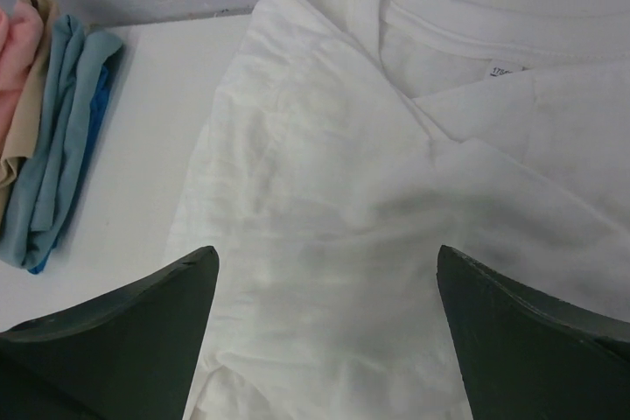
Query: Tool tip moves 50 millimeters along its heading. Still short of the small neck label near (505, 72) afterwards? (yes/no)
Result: yes
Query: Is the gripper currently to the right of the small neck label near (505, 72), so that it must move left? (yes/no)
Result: no
